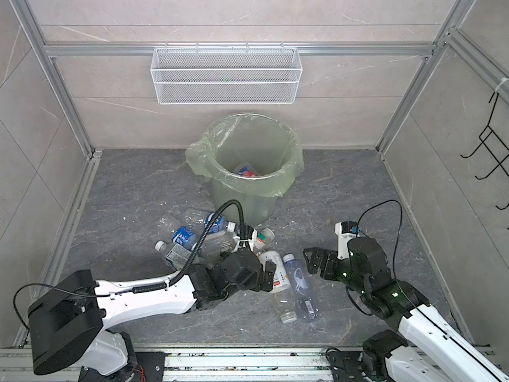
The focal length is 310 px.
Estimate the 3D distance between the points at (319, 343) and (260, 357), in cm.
15.9
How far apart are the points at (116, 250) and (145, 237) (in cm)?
9.7
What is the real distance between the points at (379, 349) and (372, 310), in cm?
12.5
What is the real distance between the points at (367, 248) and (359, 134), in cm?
72.1
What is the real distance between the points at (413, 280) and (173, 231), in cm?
72.3
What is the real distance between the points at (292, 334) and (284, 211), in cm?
38.5
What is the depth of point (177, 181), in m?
1.131
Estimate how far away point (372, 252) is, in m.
0.606
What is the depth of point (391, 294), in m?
0.581
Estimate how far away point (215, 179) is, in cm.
81.0
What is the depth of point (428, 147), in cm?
100.7
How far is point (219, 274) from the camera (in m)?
0.618
